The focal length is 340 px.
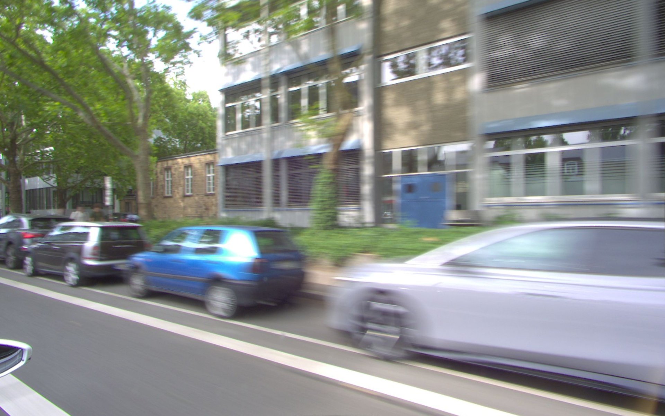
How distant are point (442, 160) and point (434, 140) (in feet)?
12.4

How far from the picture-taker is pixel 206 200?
1392 inches

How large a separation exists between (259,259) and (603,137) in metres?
12.4

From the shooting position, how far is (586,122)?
9.69m

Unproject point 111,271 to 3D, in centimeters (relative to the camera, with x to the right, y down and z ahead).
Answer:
(-504, 125, 775)

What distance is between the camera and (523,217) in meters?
10.9

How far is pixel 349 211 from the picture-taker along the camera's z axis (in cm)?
1421

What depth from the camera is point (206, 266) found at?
17.9 ft

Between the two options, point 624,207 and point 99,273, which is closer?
point 99,273

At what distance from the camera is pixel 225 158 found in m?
18.0

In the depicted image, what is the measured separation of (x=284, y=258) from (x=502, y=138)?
932 centimetres

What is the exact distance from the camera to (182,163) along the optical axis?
37.5 metres

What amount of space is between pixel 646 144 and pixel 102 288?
14.2 metres

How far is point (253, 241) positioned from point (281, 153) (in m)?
11.3

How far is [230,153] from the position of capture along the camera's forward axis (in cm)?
1801

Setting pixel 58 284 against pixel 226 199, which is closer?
pixel 58 284

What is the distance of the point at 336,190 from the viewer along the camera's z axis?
10724mm

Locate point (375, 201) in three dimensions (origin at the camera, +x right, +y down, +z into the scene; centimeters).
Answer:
(174, -49, 1399)

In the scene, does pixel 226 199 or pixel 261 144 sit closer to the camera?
pixel 261 144

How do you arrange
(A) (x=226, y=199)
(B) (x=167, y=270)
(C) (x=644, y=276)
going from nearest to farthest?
1. (C) (x=644, y=276)
2. (B) (x=167, y=270)
3. (A) (x=226, y=199)

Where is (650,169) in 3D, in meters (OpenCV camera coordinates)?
(8.70, -1.17, 9.31)

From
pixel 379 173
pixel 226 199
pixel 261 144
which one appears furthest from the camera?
pixel 226 199

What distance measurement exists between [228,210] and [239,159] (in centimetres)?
273
